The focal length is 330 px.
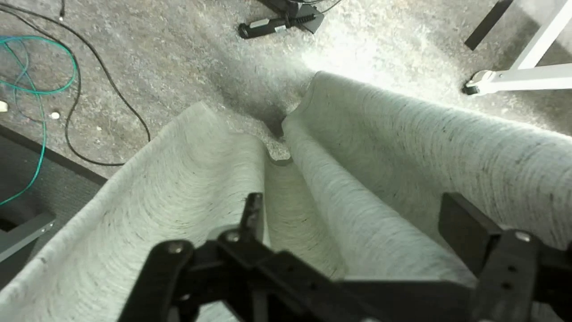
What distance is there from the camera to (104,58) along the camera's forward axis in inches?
46.30

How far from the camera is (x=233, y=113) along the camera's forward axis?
1254 mm

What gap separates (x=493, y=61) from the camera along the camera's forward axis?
4.296 feet

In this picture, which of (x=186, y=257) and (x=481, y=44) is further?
(x=481, y=44)

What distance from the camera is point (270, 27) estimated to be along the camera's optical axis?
3.723 feet

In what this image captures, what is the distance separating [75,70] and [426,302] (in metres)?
1.396

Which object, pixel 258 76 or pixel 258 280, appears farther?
pixel 258 76

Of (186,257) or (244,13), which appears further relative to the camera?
(244,13)

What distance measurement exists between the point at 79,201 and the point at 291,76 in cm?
94.3

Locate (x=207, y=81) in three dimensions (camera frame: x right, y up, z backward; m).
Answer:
(-0.299, 0.301, -1.222)

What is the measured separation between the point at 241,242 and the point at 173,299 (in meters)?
0.030

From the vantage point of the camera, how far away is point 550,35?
1125 mm

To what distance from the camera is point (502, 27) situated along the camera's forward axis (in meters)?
1.286

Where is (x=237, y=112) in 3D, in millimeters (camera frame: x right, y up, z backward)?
(-191, 191, -1254)

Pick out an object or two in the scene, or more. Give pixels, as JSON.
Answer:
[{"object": "curtain", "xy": [170, 192]}]

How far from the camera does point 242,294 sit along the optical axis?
116 millimetres

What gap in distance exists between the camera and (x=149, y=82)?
1204mm

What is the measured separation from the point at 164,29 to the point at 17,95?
577 mm
